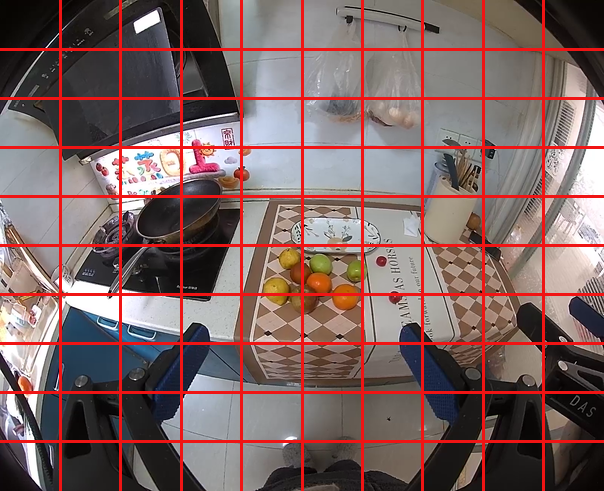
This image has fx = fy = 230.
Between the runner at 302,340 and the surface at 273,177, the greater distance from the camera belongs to the surface at 273,177.
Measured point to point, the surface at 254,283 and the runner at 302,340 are 8.2 inches apart.
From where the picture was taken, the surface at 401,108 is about 20.2 inches away.
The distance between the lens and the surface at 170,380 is 2.7 inches.
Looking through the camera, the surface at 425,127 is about 24.7 inches away.
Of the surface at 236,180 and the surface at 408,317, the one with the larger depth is the surface at 236,180.
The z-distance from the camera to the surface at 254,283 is 24.1 inches.
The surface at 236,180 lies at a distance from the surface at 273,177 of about 5.7 inches.
